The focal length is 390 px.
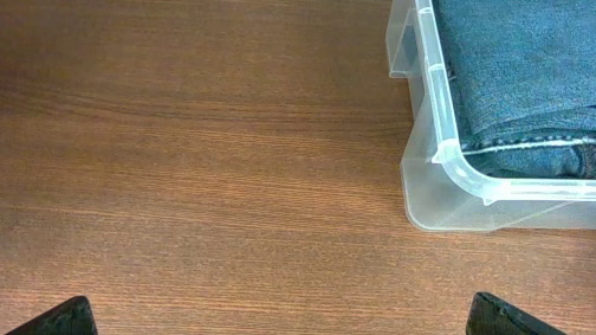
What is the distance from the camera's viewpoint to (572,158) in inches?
11.14

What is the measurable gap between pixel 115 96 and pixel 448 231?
0.353 metres

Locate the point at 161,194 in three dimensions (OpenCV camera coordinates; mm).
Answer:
(-125, 25, 347)

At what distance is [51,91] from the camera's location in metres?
0.393

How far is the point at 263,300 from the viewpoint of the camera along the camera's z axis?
12.19 inches

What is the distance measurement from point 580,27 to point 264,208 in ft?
0.910

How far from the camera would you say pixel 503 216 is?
0.985 ft

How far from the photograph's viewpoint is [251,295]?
1.019ft

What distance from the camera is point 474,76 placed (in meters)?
0.260

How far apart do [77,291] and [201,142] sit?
0.551 ft

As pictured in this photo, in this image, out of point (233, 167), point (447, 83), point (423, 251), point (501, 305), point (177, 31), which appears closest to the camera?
point (501, 305)

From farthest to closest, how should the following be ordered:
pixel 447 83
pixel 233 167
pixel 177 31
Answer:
pixel 177 31 → pixel 233 167 → pixel 447 83

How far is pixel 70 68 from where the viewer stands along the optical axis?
0.409 m

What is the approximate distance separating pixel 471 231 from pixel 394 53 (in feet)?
0.641

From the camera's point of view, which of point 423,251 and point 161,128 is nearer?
point 423,251

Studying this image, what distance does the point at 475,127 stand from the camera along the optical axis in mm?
258

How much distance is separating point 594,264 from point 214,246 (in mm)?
328

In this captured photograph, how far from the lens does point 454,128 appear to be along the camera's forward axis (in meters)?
0.238

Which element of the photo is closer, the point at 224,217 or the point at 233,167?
the point at 224,217

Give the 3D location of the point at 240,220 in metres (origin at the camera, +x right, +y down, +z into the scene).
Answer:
(-0.051, 0.047, 0.339)

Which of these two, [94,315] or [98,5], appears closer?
[94,315]

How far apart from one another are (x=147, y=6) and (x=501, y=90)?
1.298 feet

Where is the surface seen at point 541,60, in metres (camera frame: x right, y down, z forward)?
(0.165, -0.072, 0.267)
